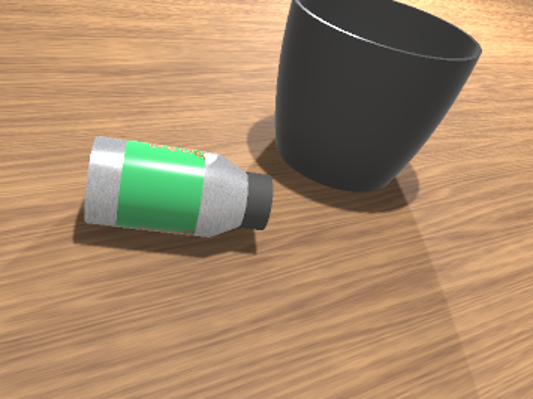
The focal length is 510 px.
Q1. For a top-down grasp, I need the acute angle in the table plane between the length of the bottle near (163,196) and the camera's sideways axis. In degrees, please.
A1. 6°

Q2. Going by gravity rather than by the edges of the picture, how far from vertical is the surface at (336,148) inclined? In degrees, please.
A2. 12°

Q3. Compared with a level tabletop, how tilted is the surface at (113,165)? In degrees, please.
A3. 32°

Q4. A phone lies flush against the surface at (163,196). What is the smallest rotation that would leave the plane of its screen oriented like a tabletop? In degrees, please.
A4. 63°

